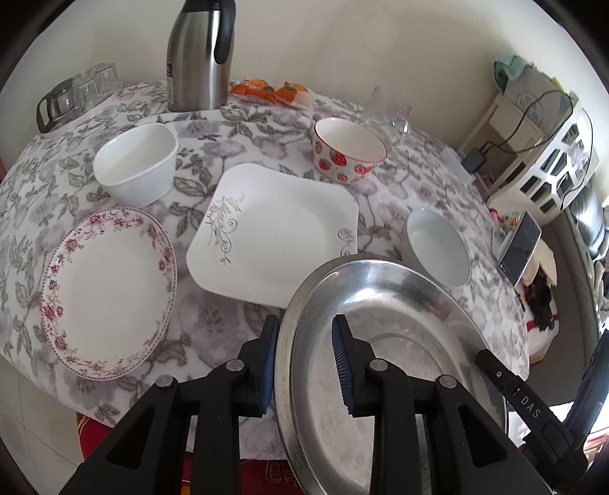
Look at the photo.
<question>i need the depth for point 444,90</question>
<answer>Somewhere near 451 mm.</answer>
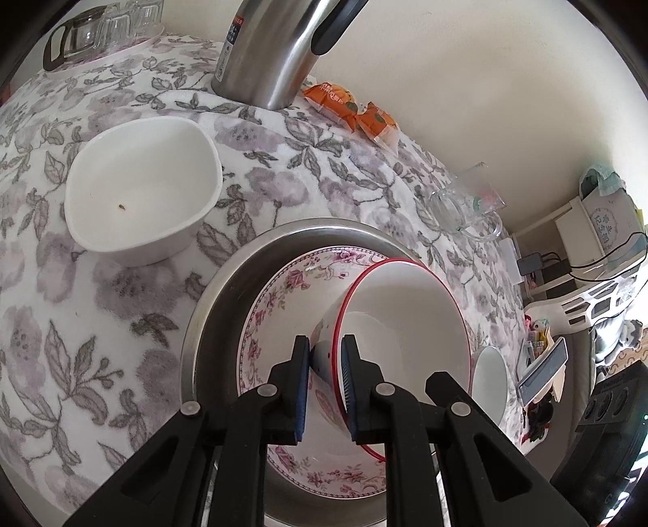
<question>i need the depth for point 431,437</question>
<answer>Somewhere near 63 mm.</answer>
